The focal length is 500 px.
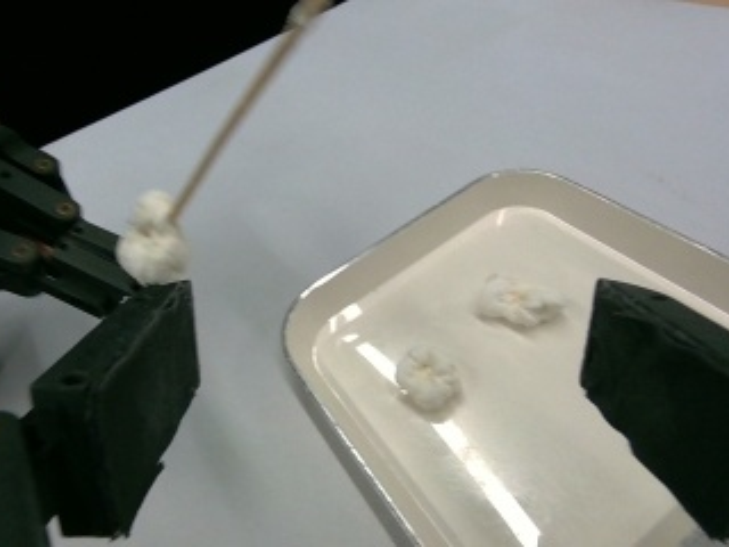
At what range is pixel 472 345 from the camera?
0.660 feet

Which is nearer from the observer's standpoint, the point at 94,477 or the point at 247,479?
the point at 94,477

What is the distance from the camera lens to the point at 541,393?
0.182 m

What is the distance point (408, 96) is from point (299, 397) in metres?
0.236

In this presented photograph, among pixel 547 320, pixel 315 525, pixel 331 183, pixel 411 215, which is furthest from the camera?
pixel 331 183

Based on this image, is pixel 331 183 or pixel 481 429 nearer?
pixel 481 429

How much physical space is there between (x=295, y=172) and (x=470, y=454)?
0.210m

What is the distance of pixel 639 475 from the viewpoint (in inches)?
6.19

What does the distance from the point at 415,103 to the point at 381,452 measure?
246 millimetres

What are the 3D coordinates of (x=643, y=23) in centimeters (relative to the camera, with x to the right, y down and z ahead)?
(19.4, -17.3, 34.9)

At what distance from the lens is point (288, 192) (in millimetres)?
304

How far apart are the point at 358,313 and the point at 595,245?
0.109 m

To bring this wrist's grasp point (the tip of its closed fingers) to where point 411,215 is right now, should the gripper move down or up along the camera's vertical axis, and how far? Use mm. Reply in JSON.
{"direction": "up", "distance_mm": 38}

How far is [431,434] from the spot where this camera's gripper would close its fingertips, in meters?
0.087

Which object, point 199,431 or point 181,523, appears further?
point 199,431

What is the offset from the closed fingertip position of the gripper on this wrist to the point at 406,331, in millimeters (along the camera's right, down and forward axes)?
(13, 18, 100)

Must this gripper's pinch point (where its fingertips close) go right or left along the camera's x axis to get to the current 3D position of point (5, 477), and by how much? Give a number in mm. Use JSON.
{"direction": "left", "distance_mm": 44}

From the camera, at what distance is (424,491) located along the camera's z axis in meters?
0.167

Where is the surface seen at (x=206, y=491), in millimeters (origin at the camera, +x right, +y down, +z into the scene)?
(-60, 82, 184)

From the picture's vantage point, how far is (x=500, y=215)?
0.249 metres

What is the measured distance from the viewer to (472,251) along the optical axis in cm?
23.7

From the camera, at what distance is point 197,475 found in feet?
0.620

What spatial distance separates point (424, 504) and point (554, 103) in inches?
9.88

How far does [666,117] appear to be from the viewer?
277 mm

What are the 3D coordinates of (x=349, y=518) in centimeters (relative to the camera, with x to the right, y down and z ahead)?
(-0.5, 8.3, 16.8)

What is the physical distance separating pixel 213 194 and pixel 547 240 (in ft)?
0.679

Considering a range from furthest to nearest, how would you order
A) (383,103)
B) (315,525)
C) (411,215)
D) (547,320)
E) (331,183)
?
(383,103) → (331,183) → (411,215) → (547,320) → (315,525)
